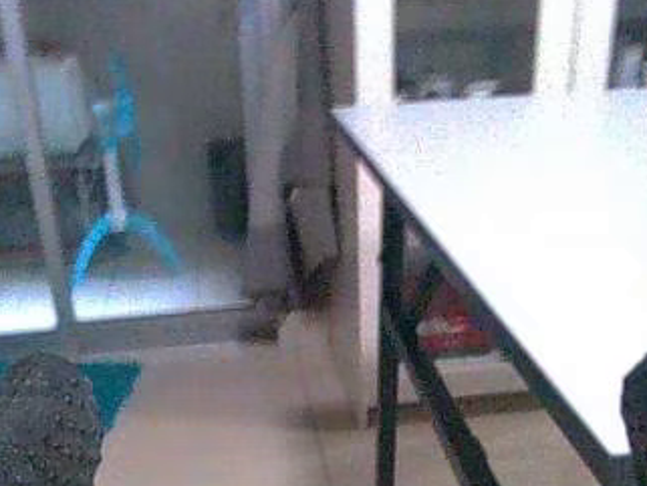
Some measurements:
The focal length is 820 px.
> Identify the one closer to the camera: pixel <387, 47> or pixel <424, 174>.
pixel <424, 174>
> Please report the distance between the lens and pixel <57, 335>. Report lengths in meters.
roughly 1.8 m
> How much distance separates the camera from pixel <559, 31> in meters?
roughly 1.3 m
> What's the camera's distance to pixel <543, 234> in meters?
roughly 0.5 m
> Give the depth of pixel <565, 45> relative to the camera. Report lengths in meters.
roughly 1.4 m
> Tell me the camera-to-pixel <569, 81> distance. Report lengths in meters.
roughly 1.4 m
